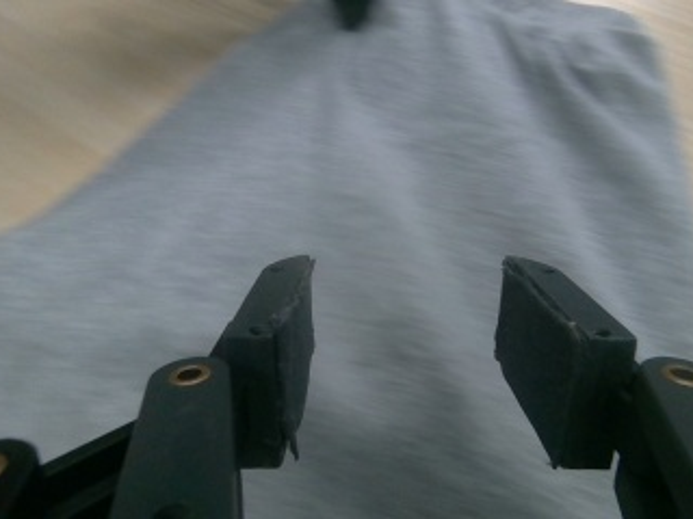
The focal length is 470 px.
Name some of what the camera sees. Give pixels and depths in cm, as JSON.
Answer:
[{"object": "cloth", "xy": [393, 163], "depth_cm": 19.8}]

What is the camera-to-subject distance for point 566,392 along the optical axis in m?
0.073

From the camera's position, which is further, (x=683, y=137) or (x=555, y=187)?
(x=683, y=137)

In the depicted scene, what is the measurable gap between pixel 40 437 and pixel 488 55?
0.254 metres

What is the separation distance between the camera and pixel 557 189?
7.66 inches

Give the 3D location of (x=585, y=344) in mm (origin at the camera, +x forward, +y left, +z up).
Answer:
(69, -36, -13)

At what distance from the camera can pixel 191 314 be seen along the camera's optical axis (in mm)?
159

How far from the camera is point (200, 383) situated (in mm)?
65

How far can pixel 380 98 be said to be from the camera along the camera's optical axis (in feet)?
0.729

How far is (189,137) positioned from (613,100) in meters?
0.209

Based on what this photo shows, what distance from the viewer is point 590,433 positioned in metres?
0.072

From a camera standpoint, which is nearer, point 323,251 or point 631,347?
point 631,347

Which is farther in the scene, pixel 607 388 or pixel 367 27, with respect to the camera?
pixel 367 27

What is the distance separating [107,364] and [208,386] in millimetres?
103

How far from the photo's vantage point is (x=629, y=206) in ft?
0.615

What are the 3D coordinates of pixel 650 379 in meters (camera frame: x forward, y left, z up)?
(0.064, -0.043, -0.017)

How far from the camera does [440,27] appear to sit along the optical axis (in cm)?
25.6

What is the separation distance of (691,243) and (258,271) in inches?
6.45
